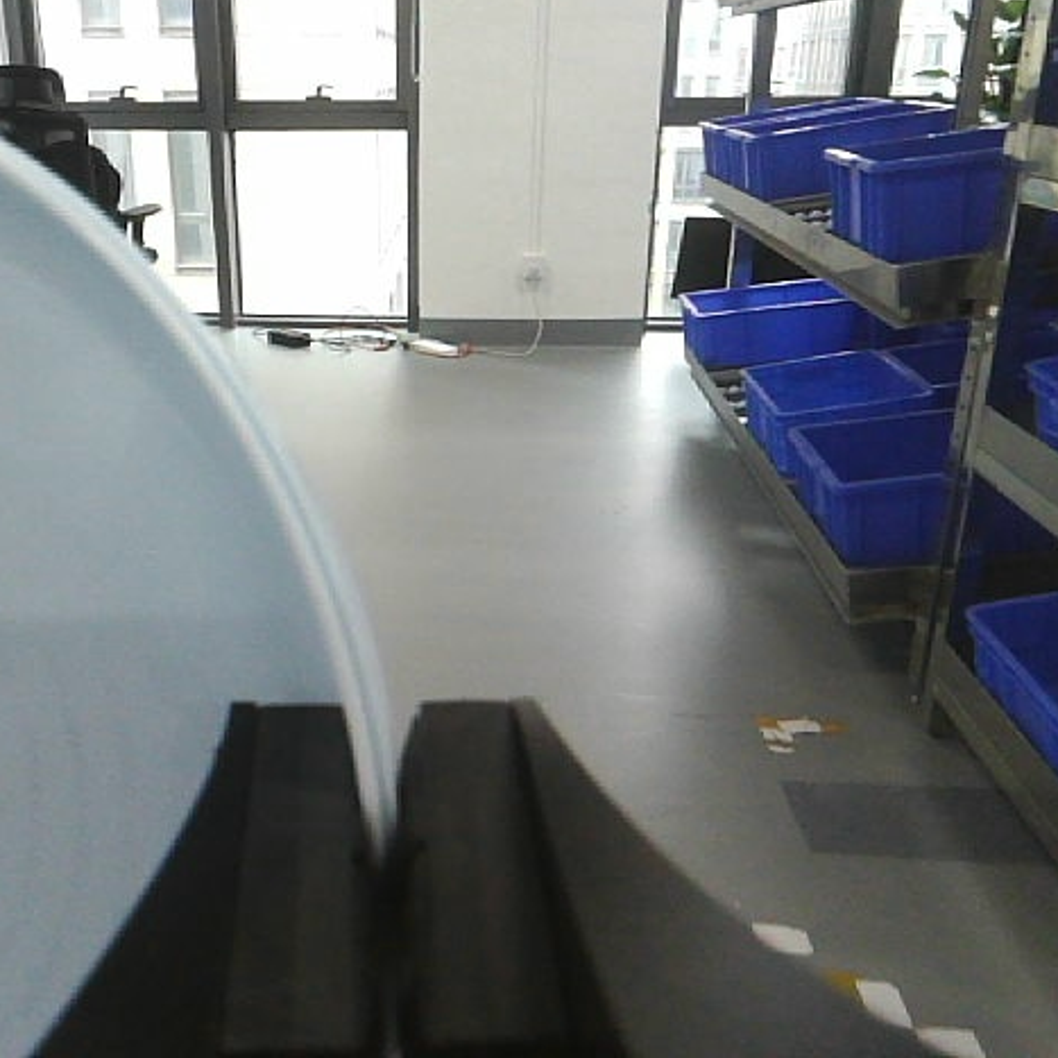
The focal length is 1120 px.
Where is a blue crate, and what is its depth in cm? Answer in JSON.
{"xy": [848, 384], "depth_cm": 272.2}
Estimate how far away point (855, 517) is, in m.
2.021
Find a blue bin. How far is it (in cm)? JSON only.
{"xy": [864, 515], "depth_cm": 201.6}
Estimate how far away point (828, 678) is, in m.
2.104
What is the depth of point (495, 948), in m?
0.079
